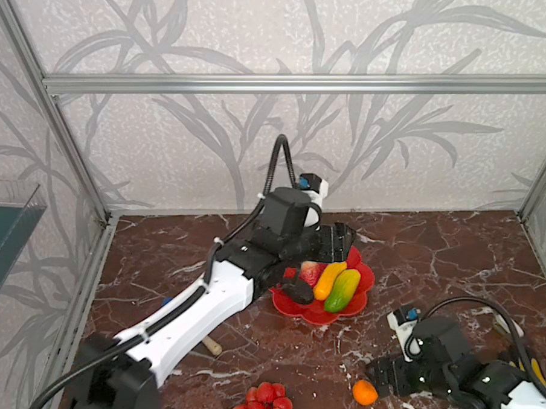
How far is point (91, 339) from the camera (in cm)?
47.8
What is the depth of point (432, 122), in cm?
107.0
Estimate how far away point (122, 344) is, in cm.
47.3
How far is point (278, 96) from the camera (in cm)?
101.0
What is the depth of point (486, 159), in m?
1.16
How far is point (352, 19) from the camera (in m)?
0.88
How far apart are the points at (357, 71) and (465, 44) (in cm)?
22.7
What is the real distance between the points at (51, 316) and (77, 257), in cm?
18.3
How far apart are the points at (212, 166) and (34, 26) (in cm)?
46.5
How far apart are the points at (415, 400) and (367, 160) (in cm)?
59.9
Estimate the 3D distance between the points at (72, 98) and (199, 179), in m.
0.35
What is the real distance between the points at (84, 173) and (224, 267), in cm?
73.1
